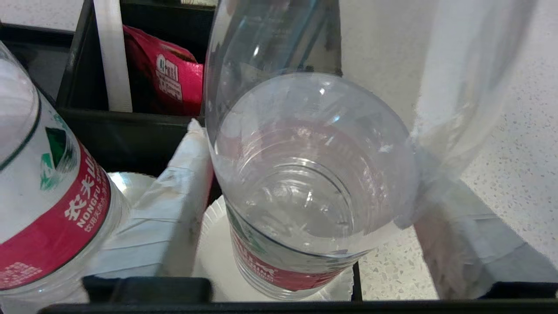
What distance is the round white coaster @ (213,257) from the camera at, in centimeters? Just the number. 17.4
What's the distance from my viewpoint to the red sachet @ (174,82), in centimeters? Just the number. 18.1
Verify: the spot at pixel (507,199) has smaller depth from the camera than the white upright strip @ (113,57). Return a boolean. False
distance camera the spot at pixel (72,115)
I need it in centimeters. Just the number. 15.1
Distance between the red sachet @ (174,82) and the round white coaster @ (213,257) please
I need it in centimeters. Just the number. 11.4
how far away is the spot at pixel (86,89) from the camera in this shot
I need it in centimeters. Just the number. 17.0
